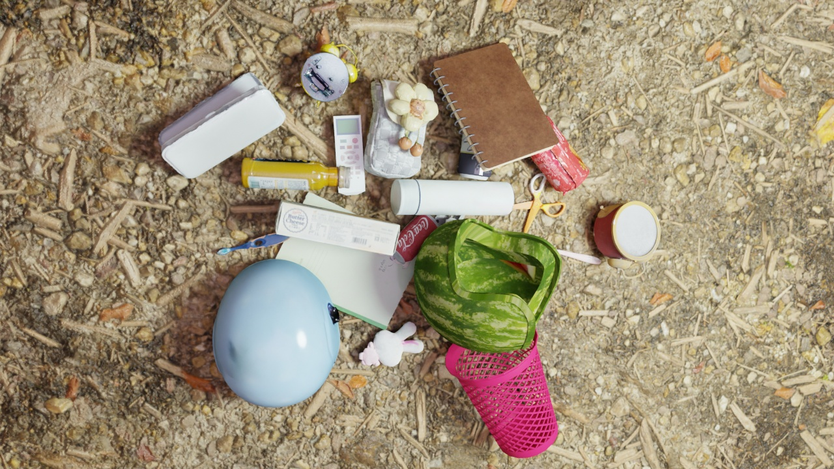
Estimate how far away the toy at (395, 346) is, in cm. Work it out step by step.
Edges: (358, 356), (416, 330)
Real span across the view: about 12.3 cm
Span in the image = sqrt((416 - 358)^2 + (356 - 330)^2) = 64 px
Focal length: about 600 px
Distance from the camera = focal length * real span / span in the image = 600 * 12.3 / 64 = 115.3 cm
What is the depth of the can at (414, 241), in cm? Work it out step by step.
Edges: (430, 216), (395, 260)
Real span across the view: about 10.5 cm
Span in the image = sqrt((430 - 395)^2 + (260 - 216)^2) = 56 px
Distance from the camera = focal length * real span / span in the image = 600 * 10.5 / 56 = 112.5 cm
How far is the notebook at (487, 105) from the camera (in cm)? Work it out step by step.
Edges: (464, 52), (522, 158)
Real span across the view: about 22.1 cm
Span in the image = sqrt((522 - 464)^2 + (158 - 52)^2) = 121 px
Distance from the camera = focal length * real span / span in the image = 600 * 22.1 / 121 = 109.6 cm
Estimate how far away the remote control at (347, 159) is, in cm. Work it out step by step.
Edges: (346, 115), (352, 195)
Real span across the view: about 14.7 cm
Span in the image = sqrt((352 - 346)^2 + (195 - 115)^2) = 80 px
Distance from the camera = focal length * real span / span in the image = 600 * 14.7 / 80 = 110.2 cm
